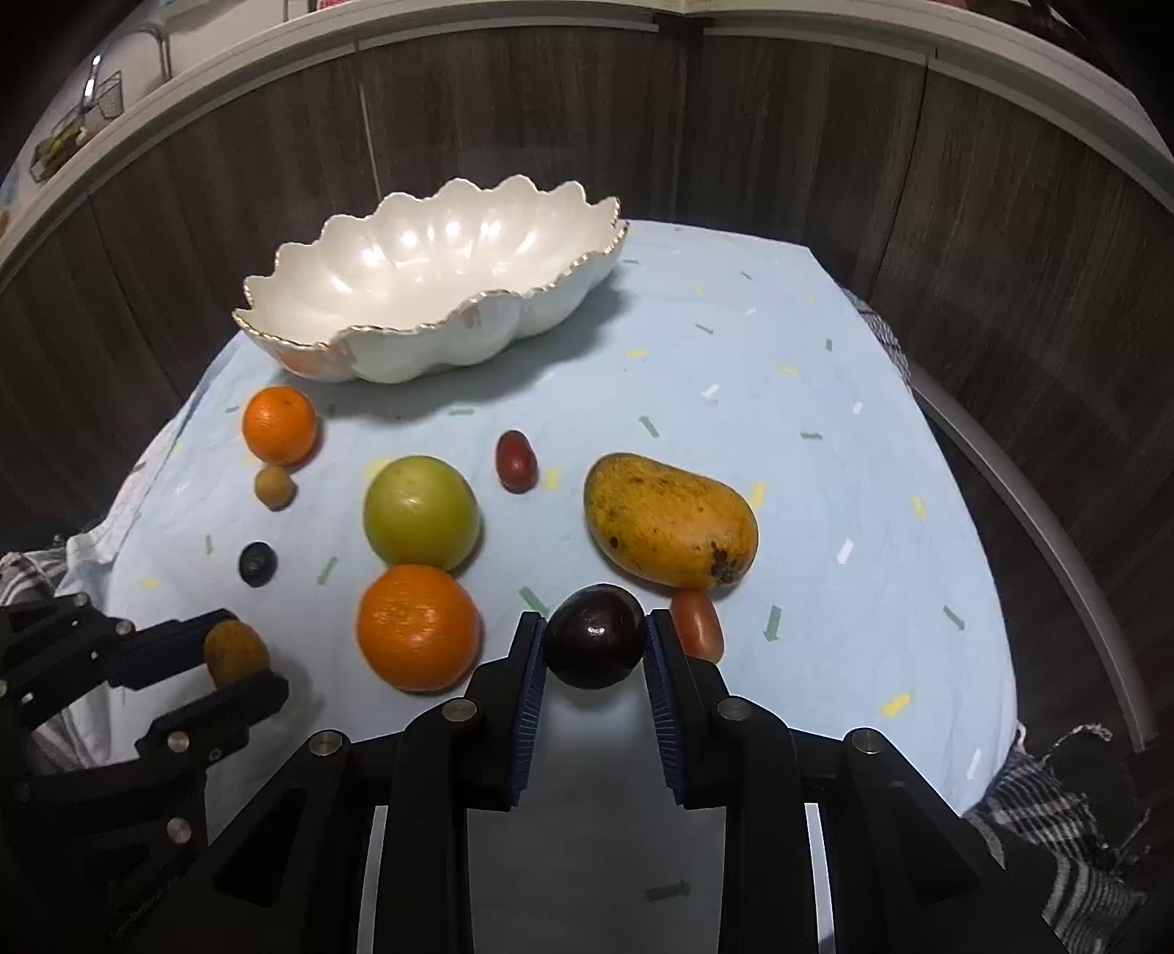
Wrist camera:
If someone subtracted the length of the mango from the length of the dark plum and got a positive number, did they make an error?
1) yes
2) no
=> 1) yes
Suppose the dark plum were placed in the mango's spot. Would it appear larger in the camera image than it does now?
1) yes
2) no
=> 2) no
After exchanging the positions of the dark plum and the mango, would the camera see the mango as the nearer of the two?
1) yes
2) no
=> 1) yes
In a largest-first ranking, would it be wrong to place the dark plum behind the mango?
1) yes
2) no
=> 2) no
